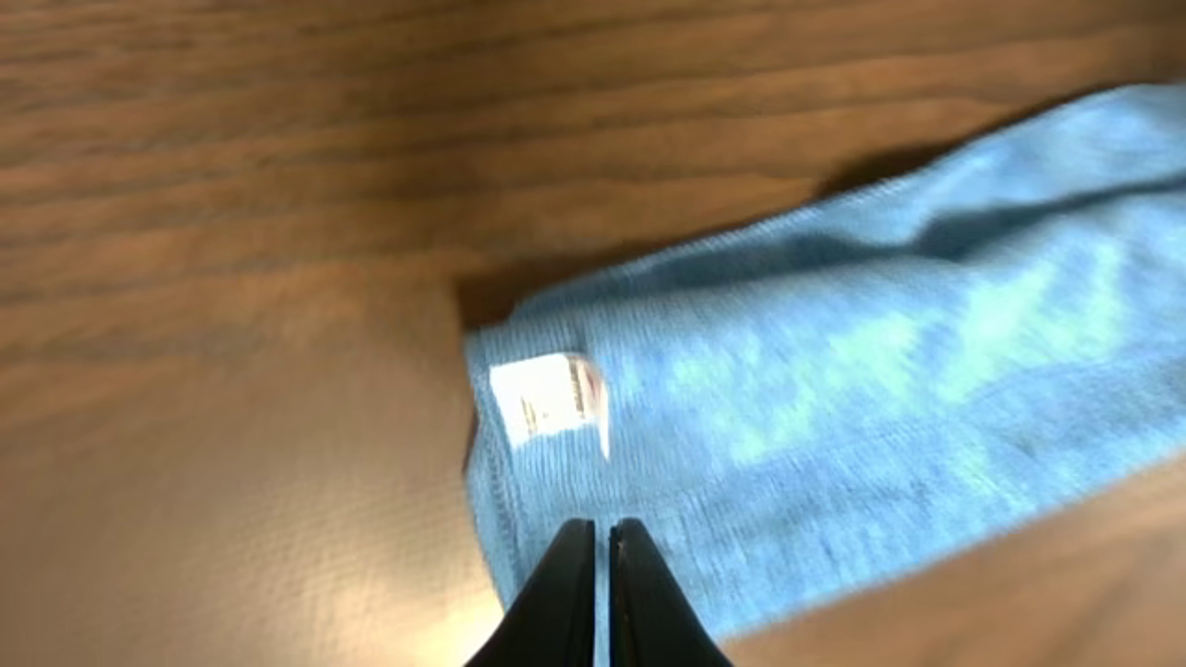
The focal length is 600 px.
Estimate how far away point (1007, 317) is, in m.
0.195
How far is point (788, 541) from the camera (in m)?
0.189
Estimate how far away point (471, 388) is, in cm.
17.6
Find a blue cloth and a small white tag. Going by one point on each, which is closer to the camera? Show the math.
Blue cloth: at (892, 362), depth ≈ 18.2 cm
Small white tag: at (549, 388), depth ≈ 15.9 cm
Comparison: 15.9 < 18.2
Answer: small white tag
